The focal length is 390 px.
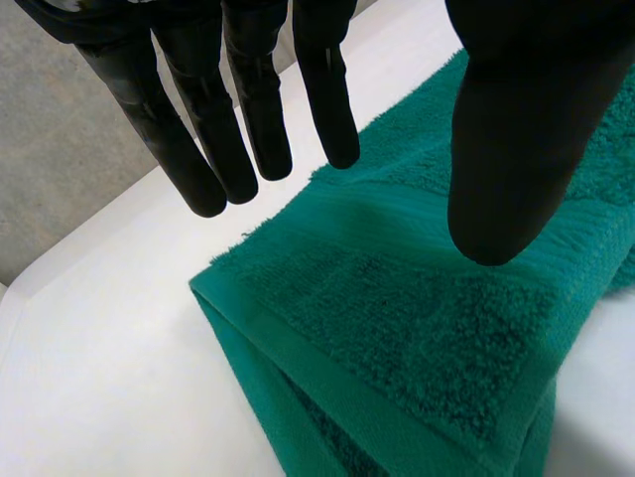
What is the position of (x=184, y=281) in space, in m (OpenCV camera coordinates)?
(-0.096, 0.029, 0.279)

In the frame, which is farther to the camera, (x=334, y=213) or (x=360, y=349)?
(x=334, y=213)

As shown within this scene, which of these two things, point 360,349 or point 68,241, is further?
point 68,241

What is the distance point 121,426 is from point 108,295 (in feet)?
0.51

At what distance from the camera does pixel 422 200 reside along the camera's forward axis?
0.19 metres

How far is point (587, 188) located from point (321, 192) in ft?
0.47

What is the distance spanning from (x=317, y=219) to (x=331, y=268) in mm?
46

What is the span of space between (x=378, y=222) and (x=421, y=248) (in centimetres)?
3.4

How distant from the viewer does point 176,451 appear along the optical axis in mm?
172

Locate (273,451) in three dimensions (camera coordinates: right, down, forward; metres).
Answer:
(-0.017, 0.080, 0.147)

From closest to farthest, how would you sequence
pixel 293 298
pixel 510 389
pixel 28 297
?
pixel 510 389, pixel 293 298, pixel 28 297

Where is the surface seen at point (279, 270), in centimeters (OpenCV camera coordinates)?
(-2.1, 1.6, 21.0)

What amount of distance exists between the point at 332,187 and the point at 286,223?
36 millimetres

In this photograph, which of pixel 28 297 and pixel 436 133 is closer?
pixel 436 133

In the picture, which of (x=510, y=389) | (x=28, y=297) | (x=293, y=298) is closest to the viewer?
(x=510, y=389)

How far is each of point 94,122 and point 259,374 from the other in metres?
0.51

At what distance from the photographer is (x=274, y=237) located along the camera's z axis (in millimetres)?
238

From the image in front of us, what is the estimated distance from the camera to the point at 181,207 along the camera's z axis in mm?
394

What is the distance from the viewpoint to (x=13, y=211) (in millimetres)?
533

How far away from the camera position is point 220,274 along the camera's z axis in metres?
0.23

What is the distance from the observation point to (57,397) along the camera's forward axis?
256 mm

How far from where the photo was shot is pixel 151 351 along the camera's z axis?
23.8 centimetres

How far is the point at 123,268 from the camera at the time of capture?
14.04 inches
